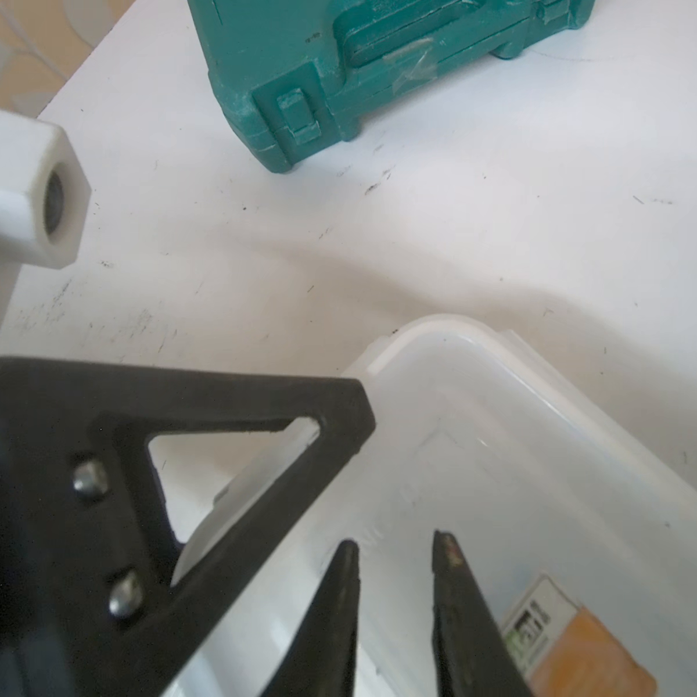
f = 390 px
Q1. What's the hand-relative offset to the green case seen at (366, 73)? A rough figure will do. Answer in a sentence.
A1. Go 0.02 m left, 0.12 m up and 0.21 m forward.

